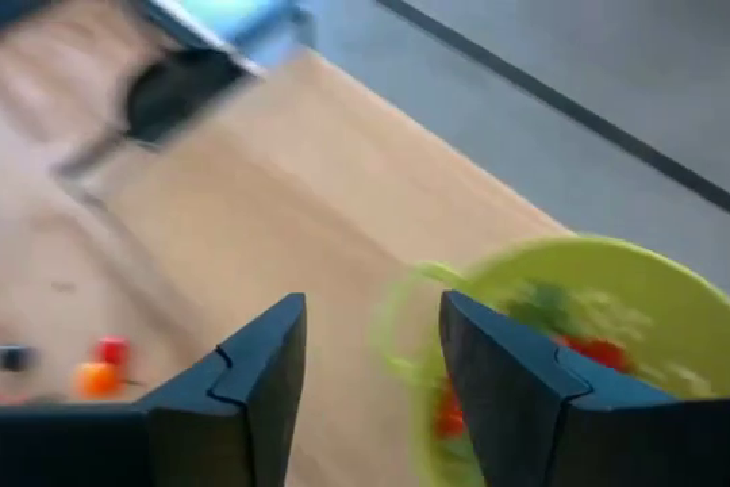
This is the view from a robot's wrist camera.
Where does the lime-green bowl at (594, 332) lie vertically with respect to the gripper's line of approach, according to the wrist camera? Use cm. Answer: 6.7 centimeters down.
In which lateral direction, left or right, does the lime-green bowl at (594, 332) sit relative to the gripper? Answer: Right.
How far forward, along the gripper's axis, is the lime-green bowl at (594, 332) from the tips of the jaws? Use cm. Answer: 9.9 centimeters.
